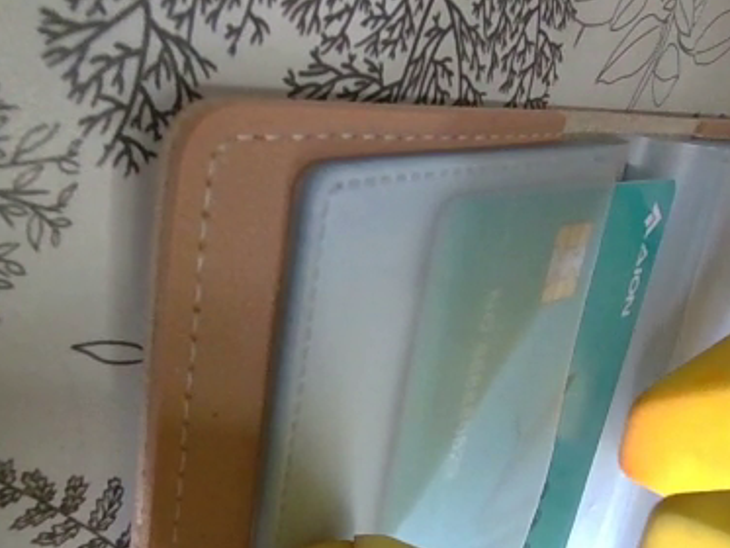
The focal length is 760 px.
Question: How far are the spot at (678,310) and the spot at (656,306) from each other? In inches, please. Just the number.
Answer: 0.5

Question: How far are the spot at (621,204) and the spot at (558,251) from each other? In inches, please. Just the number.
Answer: 0.6

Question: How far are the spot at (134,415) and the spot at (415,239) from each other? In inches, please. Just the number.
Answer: 1.4

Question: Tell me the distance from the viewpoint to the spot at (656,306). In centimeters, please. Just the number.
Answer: 13.6

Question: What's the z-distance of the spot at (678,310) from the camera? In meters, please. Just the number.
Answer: 0.146

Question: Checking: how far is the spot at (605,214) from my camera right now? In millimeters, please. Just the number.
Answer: 111

